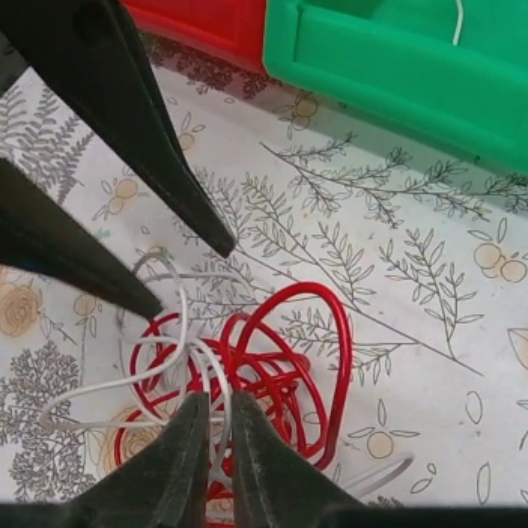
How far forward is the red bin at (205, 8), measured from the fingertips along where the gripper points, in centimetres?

Approx. 18.1cm.

